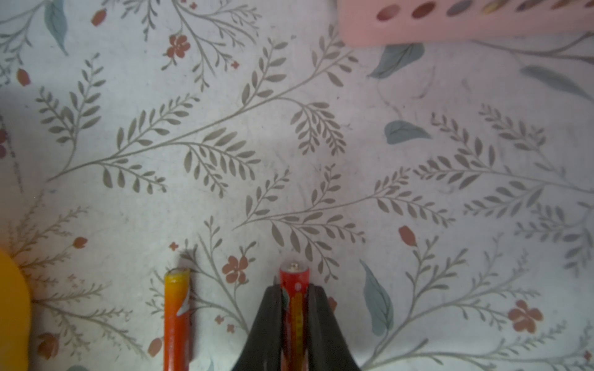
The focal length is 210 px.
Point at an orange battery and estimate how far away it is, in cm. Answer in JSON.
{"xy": [175, 318], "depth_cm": 9.3}
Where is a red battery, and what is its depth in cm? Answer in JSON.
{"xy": [294, 276], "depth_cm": 8.9}
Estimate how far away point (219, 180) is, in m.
0.107
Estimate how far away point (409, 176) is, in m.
0.105
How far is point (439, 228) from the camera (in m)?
0.103
